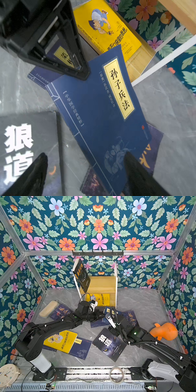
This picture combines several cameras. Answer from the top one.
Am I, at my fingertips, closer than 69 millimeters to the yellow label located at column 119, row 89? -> no
